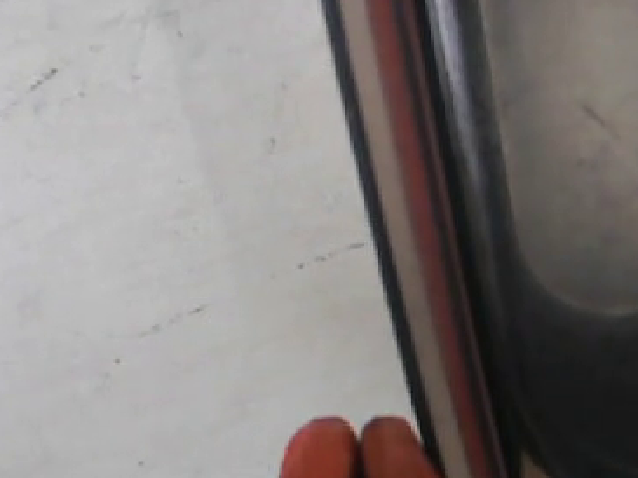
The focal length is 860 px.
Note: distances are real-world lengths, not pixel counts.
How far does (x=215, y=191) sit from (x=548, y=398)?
8.1 centimetres

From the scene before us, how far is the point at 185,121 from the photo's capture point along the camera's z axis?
168 mm

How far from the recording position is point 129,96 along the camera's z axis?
16.7 cm

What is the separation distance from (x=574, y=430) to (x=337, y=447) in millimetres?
93

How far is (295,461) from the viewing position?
0.10 metres

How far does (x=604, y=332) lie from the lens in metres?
0.17

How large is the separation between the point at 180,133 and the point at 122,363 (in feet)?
0.16

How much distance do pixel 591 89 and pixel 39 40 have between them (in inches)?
4.14

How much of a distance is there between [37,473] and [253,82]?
0.10m

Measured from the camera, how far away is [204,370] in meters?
0.18

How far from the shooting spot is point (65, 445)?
18.4 centimetres

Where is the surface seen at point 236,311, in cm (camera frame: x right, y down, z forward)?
(-1.7, 1.5, 17.7)

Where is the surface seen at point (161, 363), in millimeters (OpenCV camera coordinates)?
(-33, 26, 180)

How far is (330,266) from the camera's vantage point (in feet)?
0.57

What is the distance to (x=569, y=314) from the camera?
174 mm

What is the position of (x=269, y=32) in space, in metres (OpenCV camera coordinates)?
(-0.009, -0.039, 0.165)

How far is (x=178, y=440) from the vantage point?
184 millimetres

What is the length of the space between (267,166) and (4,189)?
51 millimetres
